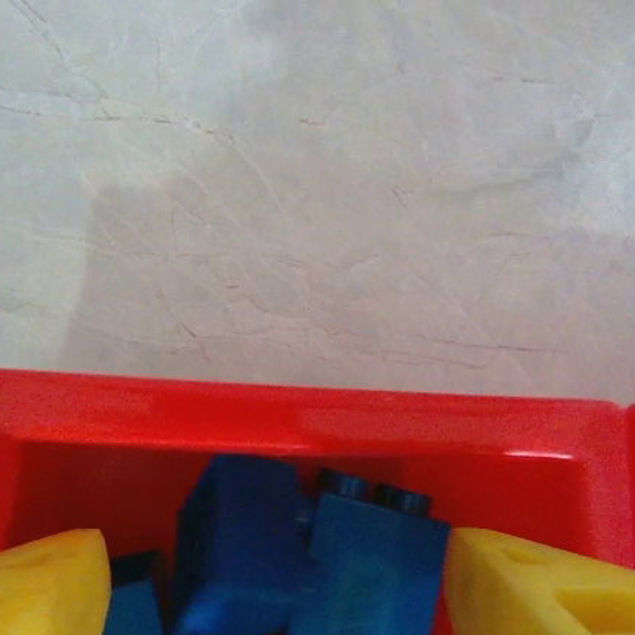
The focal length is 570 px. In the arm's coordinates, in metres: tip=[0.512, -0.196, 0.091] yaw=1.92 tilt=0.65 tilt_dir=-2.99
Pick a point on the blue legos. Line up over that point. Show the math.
Blue legos: at (308, 568)
Spot straight below the gripper: (258, 540)
Offset right in the image ≈ 0.011 m
Offset up in the image ≈ -0.006 m
Image right, in the arm's axes = (cos(yaw), sin(yaw)) = (cos(1.92), sin(1.92)) = (-0.342, 0.940)
Image up, in the arm's axes = (-sin(yaw), cos(yaw)) = (-0.940, -0.342)
Move = offset right × image right + offset up × image up = 0.011 × (-0.342, 0.940) + (-0.006) × (-0.940, -0.342) = (0.002, 0.012) m
Goal = tip + move = (0.512, -0.196) + (0.002, 0.012) = (0.514, -0.184) m
Distance to move = √(0.002² + 0.012²) = 0.012 m
Already lined up (within 0.02 m)? 0.012 < 0.02, so yes
